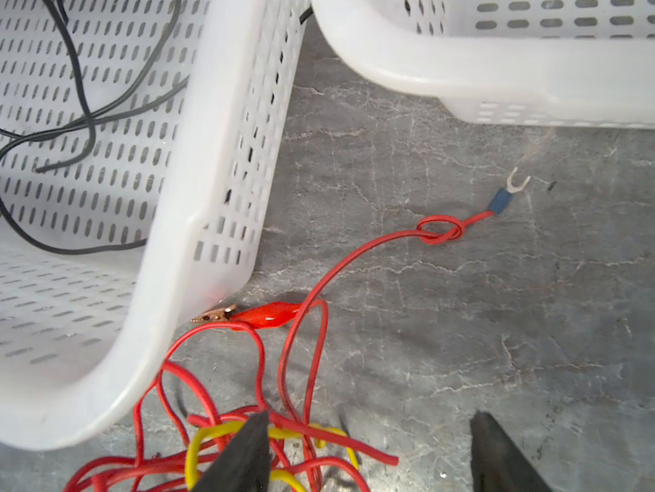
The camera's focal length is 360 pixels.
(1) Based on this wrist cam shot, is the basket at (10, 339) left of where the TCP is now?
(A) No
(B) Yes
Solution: (B) Yes
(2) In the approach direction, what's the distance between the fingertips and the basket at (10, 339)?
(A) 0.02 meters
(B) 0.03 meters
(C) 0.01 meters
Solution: (B) 0.03 meters
